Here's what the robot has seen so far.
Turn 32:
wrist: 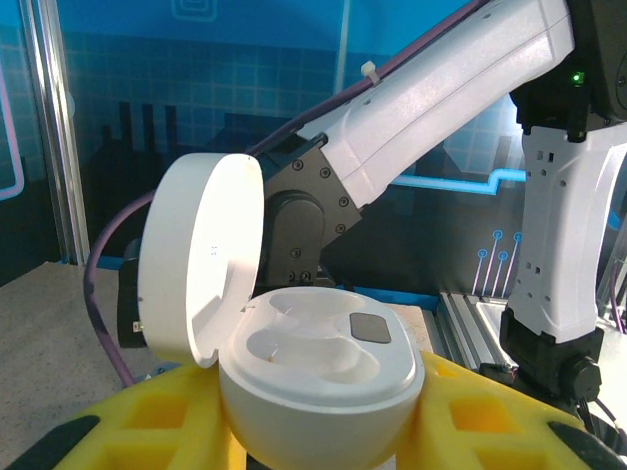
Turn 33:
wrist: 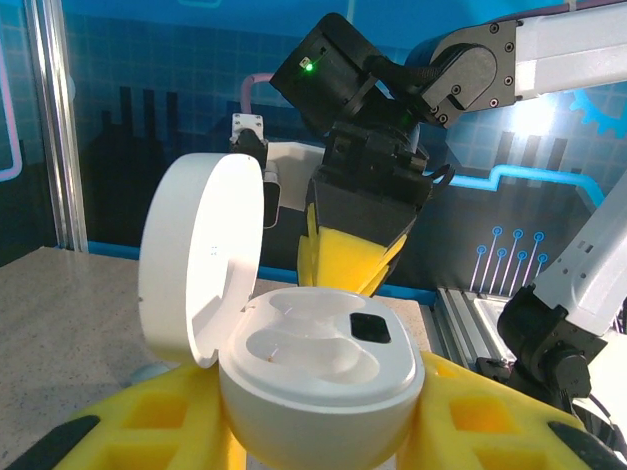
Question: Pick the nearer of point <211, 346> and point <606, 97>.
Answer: Point <211, 346>

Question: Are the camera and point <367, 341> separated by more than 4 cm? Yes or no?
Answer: Yes

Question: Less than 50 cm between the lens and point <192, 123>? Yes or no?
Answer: No

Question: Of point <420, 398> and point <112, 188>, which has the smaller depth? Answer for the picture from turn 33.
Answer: Point <420, 398>

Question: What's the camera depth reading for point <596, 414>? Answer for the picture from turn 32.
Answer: 45.5 cm

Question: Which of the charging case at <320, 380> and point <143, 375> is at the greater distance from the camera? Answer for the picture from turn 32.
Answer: Point <143, 375>

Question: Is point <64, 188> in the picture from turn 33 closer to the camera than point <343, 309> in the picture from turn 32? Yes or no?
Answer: No

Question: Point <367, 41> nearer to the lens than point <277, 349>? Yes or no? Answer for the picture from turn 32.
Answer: No

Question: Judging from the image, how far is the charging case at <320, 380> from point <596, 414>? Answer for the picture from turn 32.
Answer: 54.5 cm

